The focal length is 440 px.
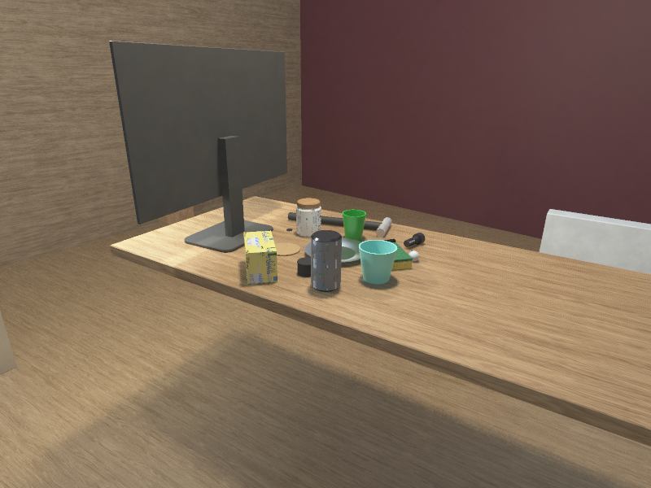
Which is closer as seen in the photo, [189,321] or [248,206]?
[248,206]

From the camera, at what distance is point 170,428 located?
62.93 inches

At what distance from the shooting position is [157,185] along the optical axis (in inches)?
39.41

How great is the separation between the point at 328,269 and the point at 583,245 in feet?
4.54

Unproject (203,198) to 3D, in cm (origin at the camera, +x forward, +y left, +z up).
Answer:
(113.8, 31.6, 11.9)

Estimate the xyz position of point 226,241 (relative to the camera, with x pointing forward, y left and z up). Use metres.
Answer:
(1.205, 0.270, 0.008)

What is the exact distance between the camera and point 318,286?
3.129 feet

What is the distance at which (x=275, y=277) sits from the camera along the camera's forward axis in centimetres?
99.6

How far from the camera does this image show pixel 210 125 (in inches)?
43.84

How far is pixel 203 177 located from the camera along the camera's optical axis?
1.13 metres

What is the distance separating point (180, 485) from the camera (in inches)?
54.39

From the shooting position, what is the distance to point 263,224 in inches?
52.46

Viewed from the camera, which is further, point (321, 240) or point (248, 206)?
point (248, 206)

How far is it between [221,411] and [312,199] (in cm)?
93.8

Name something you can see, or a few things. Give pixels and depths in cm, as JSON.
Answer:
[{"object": "cylinder", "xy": [303, 267], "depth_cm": 101.6}, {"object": "box", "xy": [260, 257], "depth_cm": 97.0}, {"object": "coaster", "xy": [286, 249], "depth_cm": 117.1}, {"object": "can", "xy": [325, 260], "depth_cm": 92.7}]

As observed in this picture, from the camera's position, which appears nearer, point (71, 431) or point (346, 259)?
point (346, 259)

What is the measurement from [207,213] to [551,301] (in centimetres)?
104.3

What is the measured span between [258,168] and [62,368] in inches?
52.78
